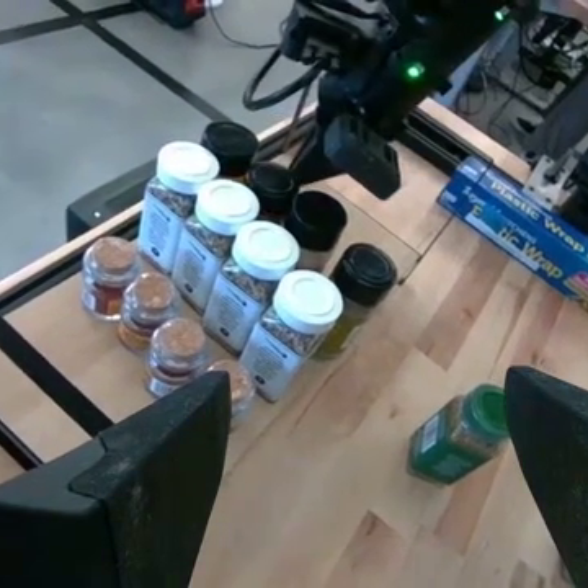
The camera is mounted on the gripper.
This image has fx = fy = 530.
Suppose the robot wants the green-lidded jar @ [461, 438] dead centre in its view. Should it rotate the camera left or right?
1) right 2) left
1)

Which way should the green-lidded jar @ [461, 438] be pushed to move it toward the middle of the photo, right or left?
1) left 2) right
1)

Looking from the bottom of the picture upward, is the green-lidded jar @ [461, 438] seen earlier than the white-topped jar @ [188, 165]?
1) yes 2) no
1)

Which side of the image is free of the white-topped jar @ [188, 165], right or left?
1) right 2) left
1)

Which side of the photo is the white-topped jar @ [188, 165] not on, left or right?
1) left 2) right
2)

